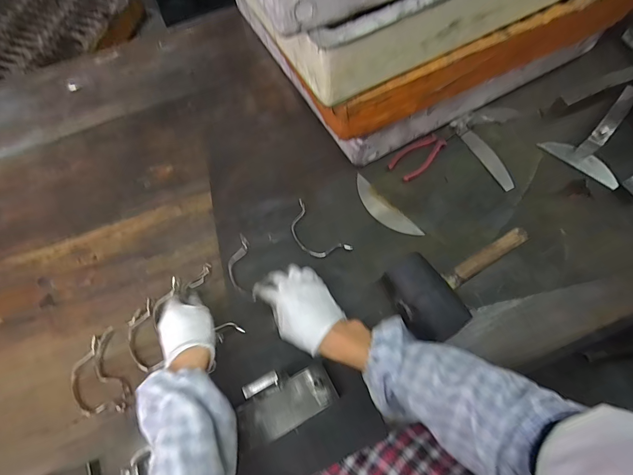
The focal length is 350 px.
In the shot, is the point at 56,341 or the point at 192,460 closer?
the point at 192,460

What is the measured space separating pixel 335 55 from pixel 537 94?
421 mm

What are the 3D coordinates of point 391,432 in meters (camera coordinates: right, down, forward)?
(0.107, 0.277, 0.497)

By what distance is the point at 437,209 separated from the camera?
575 millimetres

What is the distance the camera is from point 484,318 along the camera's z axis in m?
0.505

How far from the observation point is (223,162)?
2.117ft

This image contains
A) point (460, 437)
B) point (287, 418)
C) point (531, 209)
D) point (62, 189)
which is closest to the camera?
point (460, 437)

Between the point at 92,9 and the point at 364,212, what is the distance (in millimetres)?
1228

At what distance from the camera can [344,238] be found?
1.843ft

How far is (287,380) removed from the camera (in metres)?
0.438

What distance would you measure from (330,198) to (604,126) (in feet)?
1.495

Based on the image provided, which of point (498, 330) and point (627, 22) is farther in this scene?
point (627, 22)

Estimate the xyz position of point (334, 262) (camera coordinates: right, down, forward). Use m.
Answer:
(0.029, 0.039, 0.550)

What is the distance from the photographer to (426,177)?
0.589 meters

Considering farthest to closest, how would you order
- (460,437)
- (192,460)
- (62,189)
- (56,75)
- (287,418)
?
(56,75)
(62,189)
(287,418)
(460,437)
(192,460)

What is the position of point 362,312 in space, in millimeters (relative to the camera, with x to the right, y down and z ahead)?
(69, 112, 520)

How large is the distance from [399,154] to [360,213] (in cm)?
13.0

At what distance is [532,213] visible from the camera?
55.2 cm

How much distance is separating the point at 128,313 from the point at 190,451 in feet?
0.940

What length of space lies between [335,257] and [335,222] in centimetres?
6.0

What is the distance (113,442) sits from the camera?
0.465 meters

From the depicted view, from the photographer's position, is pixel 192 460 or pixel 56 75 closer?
pixel 192 460

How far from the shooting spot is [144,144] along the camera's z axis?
67.8 cm
